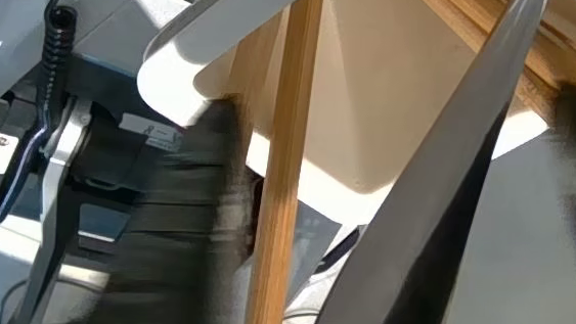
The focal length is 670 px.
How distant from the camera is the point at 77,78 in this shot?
58.3cm

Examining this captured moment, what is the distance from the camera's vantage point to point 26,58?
1.831 feet

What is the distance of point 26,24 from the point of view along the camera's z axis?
533 millimetres

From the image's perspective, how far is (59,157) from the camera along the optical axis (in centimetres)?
70.2

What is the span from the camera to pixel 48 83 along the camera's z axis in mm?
575

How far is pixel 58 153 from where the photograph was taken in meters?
0.699

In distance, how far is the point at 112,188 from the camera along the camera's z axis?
727 mm

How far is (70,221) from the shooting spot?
72.4cm
